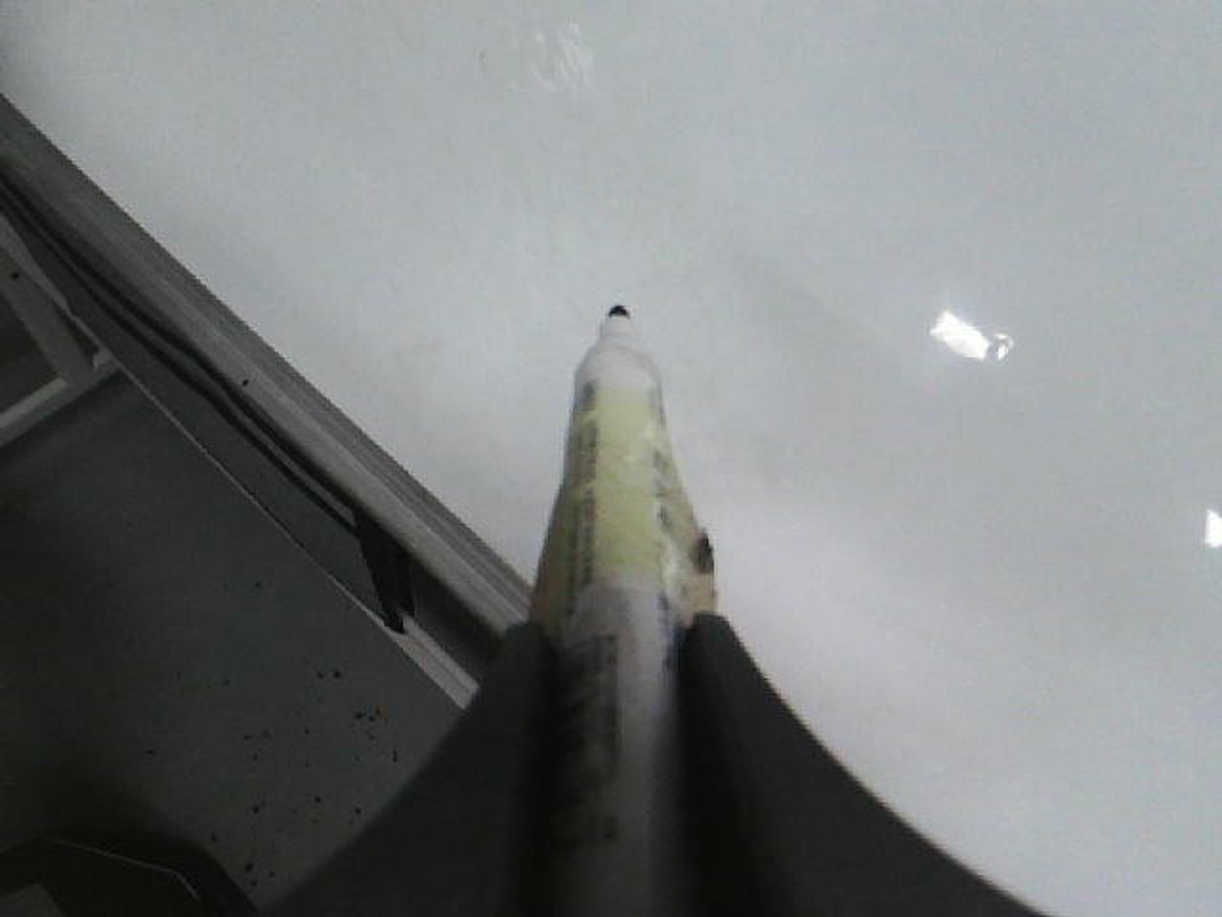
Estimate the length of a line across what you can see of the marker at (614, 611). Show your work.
Actual size ≈ 2.1 cm
Edge pixels: (533, 611), (695, 611)
Size in pixels = 695 - 533 = 162 px
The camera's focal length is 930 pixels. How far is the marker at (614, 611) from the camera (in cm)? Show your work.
Depth = focal length · actual size / size in pixels = 930 · 2.1 / 162 = 12.1 cm
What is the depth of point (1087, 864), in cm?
23.3
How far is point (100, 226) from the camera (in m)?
0.341
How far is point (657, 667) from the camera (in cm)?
10.5
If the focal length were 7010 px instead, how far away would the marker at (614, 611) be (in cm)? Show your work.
Depth = focal length · actual size / size in pixels = 7010 · 2.1 / 162 = 90.9 cm
